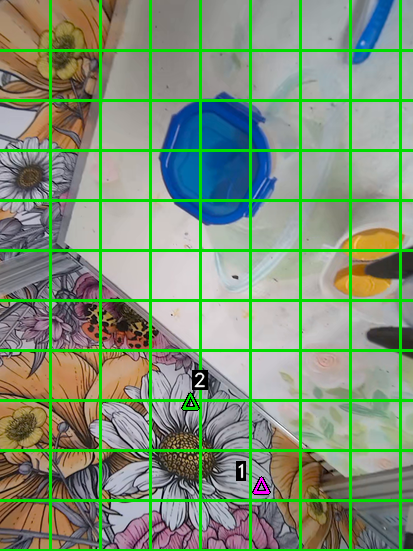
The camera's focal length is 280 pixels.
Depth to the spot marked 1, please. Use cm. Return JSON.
{"value_cm": 48.5}
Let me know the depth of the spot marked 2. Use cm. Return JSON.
{"value_cm": 53.0}
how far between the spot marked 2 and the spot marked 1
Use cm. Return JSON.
{"value_cm": 19.8}
